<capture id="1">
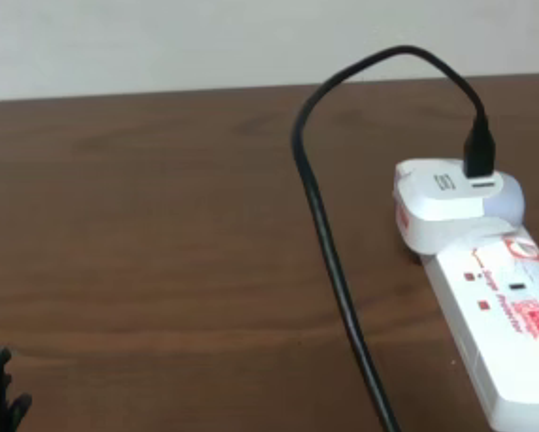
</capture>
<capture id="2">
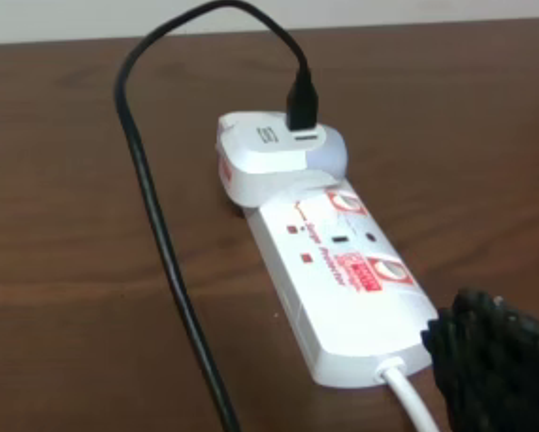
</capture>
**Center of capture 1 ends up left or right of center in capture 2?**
left

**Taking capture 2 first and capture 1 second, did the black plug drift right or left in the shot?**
right

